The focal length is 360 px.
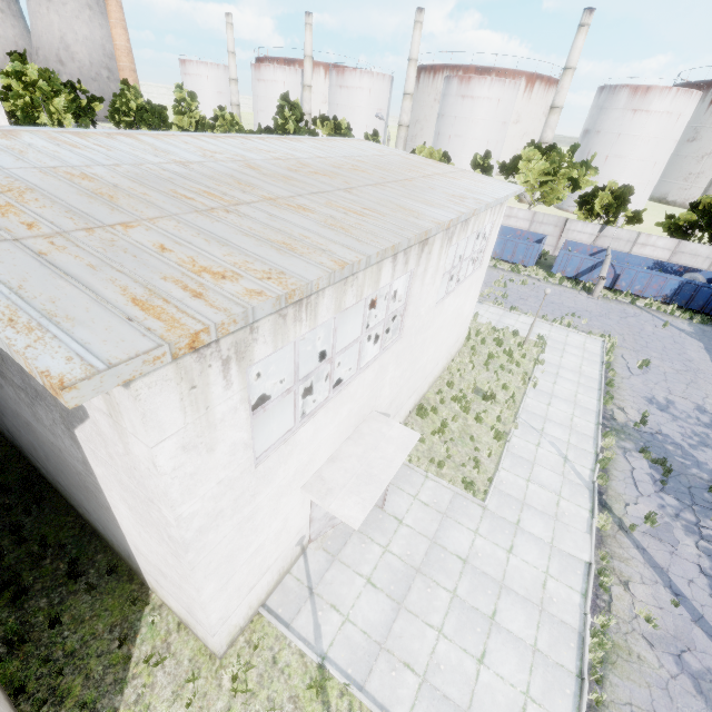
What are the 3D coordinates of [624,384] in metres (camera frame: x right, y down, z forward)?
(13.68, 1.44, 18.12)

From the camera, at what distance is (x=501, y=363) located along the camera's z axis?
18.6m

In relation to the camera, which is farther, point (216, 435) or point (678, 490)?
point (678, 490)

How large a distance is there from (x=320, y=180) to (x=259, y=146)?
148 inches

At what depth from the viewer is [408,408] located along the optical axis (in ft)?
46.1

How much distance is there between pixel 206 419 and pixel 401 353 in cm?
681

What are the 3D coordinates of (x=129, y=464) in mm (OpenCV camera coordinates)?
(-2986, 1431, 4695)

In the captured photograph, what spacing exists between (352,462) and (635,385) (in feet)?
56.7

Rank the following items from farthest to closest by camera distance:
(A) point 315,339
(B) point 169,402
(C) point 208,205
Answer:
(A) point 315,339
(C) point 208,205
(B) point 169,402

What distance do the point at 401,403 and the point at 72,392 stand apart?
10800 millimetres

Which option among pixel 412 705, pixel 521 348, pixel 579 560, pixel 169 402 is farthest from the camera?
pixel 521 348

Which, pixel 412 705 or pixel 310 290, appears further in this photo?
pixel 412 705

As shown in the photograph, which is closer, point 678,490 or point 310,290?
point 310,290

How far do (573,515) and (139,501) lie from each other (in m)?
12.3

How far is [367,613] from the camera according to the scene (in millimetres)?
8648

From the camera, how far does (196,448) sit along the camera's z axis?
4551 mm

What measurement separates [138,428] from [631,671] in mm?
11686

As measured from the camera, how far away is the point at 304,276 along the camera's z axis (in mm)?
4680

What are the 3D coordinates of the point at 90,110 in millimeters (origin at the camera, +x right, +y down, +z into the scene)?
(-50215, -46426, 67375)

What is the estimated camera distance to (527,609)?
357 inches

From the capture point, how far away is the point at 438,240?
377 inches

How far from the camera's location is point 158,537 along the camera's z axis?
5.68 m

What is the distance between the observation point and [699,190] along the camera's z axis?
251 ft
